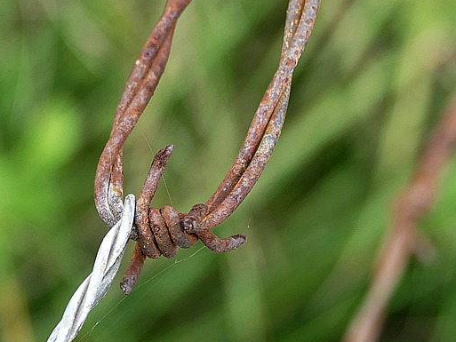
(1) what depth is the wire knot at (x=167, y=226) at
Solution: around 0.269m
